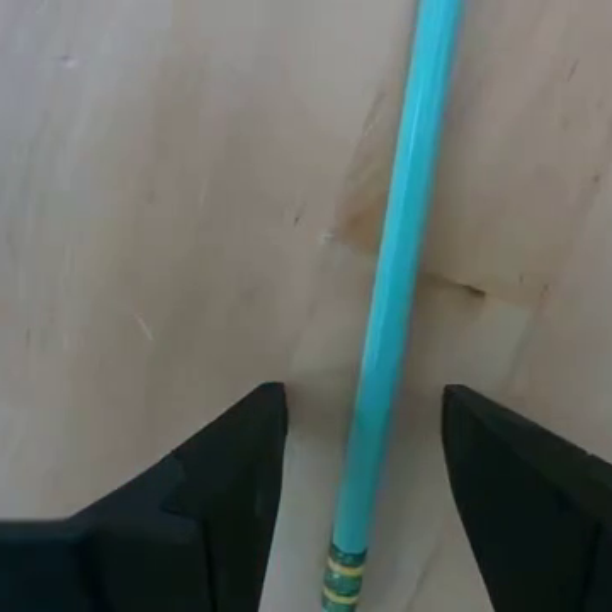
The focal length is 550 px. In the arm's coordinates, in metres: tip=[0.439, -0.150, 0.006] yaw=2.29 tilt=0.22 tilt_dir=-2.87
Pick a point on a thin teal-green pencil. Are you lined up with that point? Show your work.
Thin teal-green pencil: pixel (402, 255)
Going straight down, the gripper lands at: (363, 407)
Offset right in the picture ≈ 0.004 m
Offset up in the picture ≈ 0.031 m
Picture right, in the arm's axes = (cos(yaw), sin(yaw)) = (cos(2.29), sin(2.29)) = (-0.659, 0.752)
Picture up, in the arm's axes = (-sin(yaw), cos(yaw)) = (-0.752, -0.659)
Move = offset right · picture right + offset up · picture up = 0.004 · (-0.659, 0.752) + 0.031 · (-0.752, -0.659) = (-0.026, -0.017) m
Goal = tip + move = (0.439, -0.150) + (-0.026, -0.017) = (0.413, -0.167) m
Distance to move = √((-0.026)² + (-0.017)²) = 0.031 m
Lined up (within 0.02 m)? 0.031 ≥ 0.02, so no
